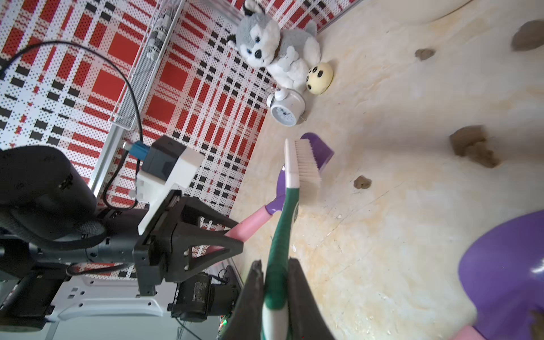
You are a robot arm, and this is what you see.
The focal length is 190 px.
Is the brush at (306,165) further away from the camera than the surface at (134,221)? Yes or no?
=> No
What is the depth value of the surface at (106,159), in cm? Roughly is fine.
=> 57
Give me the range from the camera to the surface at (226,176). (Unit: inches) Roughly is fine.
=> 30
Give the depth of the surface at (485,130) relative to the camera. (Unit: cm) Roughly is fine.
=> 19
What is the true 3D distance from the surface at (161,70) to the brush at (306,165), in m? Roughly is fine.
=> 0.67
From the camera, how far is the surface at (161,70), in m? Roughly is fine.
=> 0.62
